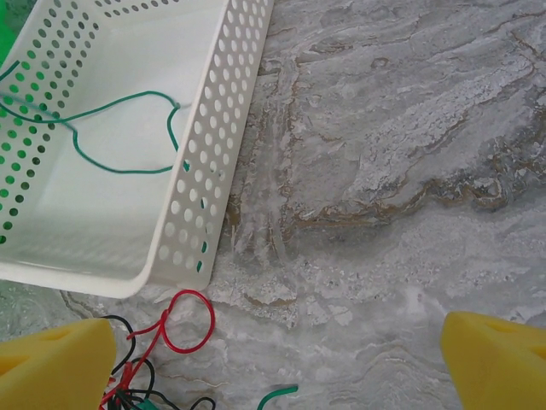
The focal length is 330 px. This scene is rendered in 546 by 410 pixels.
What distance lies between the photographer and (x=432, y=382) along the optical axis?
0.190 meters

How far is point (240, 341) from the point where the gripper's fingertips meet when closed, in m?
0.157

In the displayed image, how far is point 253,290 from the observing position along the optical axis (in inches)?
9.69

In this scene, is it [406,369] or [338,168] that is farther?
[338,168]

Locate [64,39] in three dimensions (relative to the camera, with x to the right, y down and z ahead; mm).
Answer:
(-243, -192, 382)

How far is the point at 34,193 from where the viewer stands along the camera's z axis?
0.356 m

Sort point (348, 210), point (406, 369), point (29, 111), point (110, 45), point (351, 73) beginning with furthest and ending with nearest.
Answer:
point (110, 45) → point (29, 111) → point (351, 73) → point (348, 210) → point (406, 369)

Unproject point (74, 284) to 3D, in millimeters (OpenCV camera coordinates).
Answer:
(-119, 47, 197)

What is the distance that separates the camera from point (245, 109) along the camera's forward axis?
0.973 ft

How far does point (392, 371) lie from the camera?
0.199 meters

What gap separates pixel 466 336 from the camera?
8.3cm

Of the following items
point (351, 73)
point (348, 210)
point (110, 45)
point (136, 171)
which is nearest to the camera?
point (348, 210)

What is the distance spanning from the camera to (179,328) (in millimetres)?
256

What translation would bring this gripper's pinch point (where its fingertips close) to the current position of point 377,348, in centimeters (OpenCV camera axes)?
(6.3, 5.4, 11.2)

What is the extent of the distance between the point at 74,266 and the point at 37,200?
0.340 feet

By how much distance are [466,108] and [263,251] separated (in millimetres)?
183

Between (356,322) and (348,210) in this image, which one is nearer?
(356,322)

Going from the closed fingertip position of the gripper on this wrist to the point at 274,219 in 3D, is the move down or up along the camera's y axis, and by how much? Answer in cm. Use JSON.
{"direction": "up", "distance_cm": 2.5}

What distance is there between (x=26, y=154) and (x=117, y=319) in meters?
0.211

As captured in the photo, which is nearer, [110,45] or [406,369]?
[406,369]

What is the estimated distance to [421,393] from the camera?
190mm

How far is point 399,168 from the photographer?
242 millimetres

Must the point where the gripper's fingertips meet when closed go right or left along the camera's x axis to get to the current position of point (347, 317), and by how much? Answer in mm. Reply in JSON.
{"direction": "right", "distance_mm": 47}

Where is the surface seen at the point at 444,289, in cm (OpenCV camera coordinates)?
(10.5, 5.2, 20.4)

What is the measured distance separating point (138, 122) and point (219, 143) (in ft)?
0.476

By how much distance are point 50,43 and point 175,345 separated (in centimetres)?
35.6

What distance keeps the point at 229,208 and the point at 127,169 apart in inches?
5.01
